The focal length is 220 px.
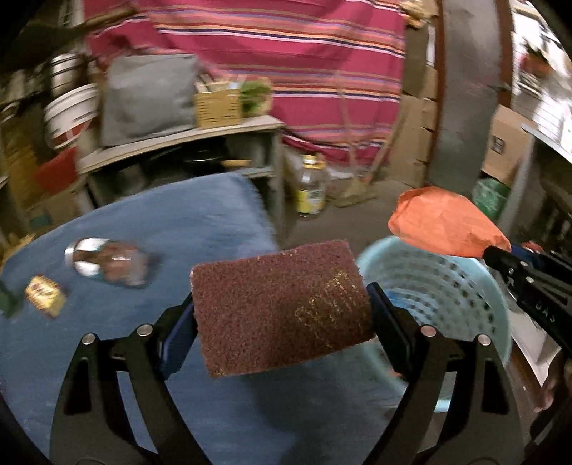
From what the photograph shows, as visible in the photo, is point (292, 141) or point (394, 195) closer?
point (292, 141)

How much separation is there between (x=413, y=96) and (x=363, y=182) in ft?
2.584

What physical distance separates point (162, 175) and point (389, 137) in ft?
4.689

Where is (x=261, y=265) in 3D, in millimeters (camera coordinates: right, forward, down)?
(-11, 101, 17)

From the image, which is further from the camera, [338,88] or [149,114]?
[338,88]

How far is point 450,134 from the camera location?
3.518 feet

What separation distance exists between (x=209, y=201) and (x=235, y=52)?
90.7 cm

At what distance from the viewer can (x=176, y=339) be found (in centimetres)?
6.9

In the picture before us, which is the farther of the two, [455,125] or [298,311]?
[455,125]

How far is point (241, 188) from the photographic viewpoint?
1.432ft

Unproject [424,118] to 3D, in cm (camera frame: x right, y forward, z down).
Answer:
(99.7, 122.0, -78.7)

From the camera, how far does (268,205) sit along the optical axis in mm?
1026

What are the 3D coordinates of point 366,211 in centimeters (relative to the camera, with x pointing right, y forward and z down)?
(48.0, 125.4, -9.4)

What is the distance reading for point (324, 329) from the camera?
0.089m

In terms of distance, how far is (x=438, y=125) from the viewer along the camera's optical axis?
1124 millimetres

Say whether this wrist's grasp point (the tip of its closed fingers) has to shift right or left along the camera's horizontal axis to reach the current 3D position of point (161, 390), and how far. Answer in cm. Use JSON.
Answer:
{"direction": "left", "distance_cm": 3.4}

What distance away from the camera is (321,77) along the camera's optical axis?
1043mm

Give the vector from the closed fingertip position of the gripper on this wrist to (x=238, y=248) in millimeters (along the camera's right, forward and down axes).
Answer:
(-61, 150, -9)

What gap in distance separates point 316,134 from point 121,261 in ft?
4.045

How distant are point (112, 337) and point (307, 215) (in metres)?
1.089

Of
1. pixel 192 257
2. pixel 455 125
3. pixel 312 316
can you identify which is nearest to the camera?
pixel 312 316

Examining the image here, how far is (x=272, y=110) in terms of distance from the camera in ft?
3.505

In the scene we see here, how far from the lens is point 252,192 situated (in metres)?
0.466

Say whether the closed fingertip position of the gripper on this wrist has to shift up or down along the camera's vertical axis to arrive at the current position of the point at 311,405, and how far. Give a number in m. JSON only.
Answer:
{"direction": "down", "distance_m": 0.107}

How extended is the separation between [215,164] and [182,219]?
1.588 feet

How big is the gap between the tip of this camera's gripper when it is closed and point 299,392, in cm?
10.1

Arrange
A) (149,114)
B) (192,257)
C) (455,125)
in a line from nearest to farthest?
(192,257), (149,114), (455,125)
